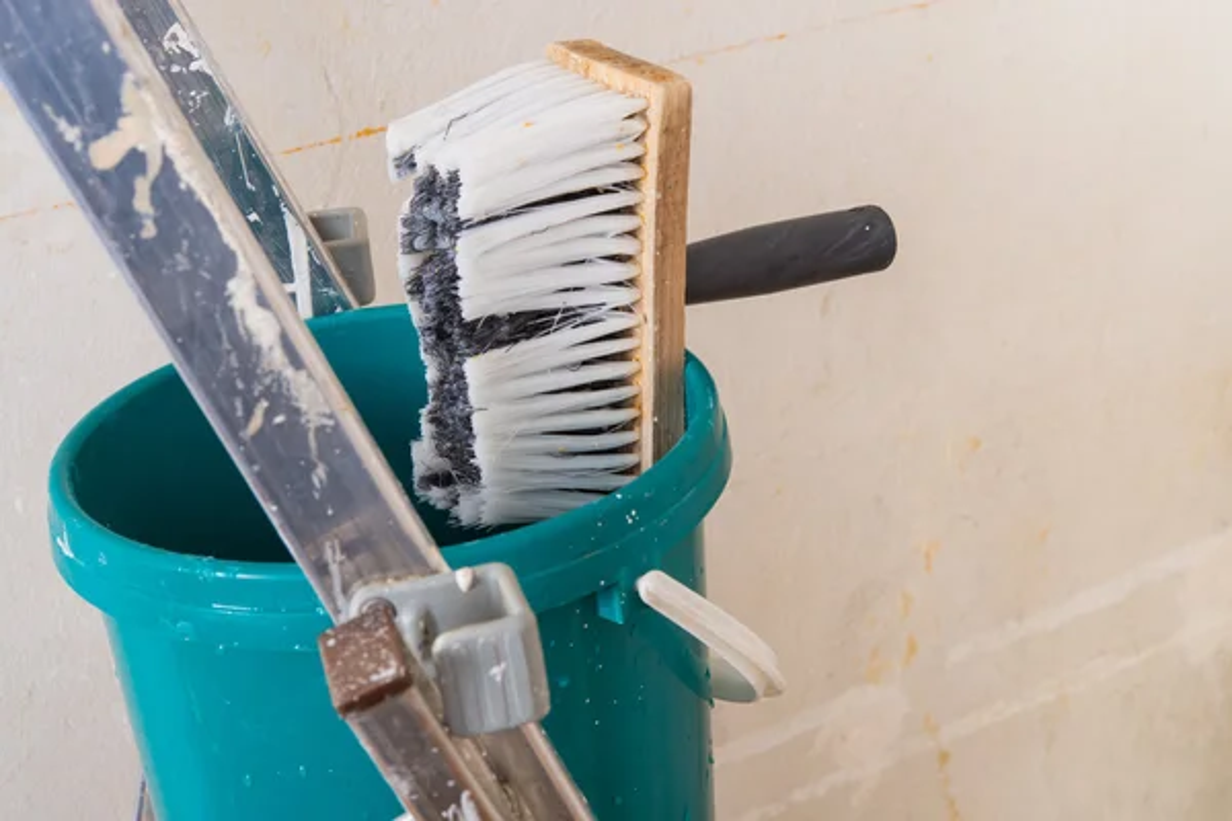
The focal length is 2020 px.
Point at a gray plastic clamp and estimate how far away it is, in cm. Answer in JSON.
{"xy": [471, 645], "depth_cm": 62.6}
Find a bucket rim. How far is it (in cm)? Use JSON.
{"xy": [257, 583], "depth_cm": 72.2}
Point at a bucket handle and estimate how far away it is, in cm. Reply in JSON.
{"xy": [719, 637], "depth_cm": 78.7}
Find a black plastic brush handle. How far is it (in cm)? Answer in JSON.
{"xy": [789, 255], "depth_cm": 95.4}
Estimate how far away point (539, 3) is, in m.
1.051
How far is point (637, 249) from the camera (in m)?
0.825
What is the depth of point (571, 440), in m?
0.856
